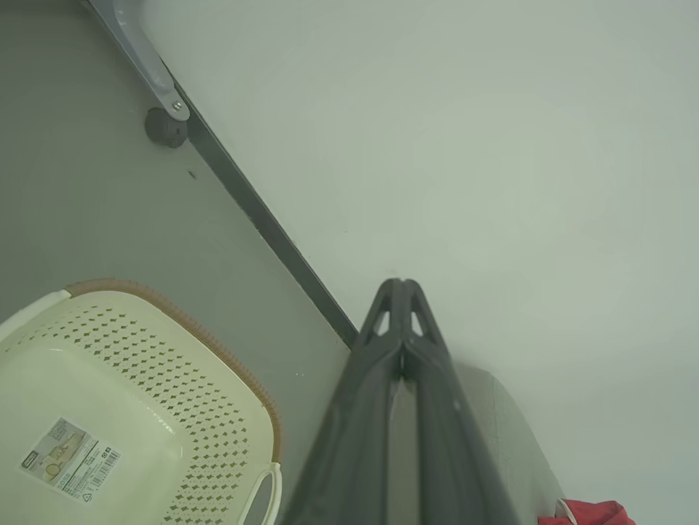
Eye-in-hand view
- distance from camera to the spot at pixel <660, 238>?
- The spot at pixel <660, 238> sits about 53.1 centimeters away.
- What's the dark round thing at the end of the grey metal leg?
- A caster wheel
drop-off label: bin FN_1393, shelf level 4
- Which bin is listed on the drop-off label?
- FN_1393
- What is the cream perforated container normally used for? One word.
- Storage
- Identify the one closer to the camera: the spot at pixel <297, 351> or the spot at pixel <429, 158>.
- I'd say the spot at pixel <429, 158>.
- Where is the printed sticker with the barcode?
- It is inside the basket, stuck to its surface.
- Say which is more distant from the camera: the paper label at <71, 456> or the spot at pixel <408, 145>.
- I think the spot at pixel <408, 145>.
